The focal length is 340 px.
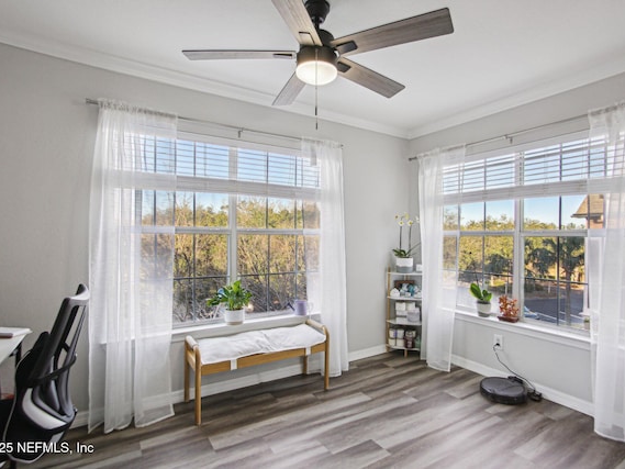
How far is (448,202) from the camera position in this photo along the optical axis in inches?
146

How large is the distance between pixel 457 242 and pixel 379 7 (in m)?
2.46

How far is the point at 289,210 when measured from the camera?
3487mm

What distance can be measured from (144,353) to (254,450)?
109 centimetres

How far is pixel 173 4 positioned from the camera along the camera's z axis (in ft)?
6.57

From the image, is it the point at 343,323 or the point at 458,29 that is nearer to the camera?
the point at 458,29

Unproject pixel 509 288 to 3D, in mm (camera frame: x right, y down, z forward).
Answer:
(1944, 532, 3335)

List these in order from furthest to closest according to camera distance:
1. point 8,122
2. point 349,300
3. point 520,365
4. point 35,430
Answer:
point 349,300 > point 520,365 > point 8,122 > point 35,430

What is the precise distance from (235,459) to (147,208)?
1.85 meters

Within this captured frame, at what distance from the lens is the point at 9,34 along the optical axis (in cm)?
231

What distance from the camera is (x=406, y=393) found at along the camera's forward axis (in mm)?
3042

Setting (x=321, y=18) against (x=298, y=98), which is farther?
(x=298, y=98)

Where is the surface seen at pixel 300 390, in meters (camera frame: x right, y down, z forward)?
(-0.11, 1.42, 3.13)

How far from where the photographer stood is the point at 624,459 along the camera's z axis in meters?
2.10

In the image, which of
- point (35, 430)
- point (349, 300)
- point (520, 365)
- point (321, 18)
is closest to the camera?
point (35, 430)

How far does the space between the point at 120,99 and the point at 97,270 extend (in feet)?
4.29

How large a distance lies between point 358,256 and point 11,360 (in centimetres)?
301

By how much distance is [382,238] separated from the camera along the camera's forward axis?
13.3ft

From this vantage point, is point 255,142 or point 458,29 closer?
point 458,29

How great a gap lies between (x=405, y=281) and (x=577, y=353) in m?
1.78

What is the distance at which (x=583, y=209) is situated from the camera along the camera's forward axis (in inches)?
108

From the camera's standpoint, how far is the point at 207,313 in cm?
314

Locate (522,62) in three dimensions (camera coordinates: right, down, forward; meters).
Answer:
(1.58, -1.30, 2.54)
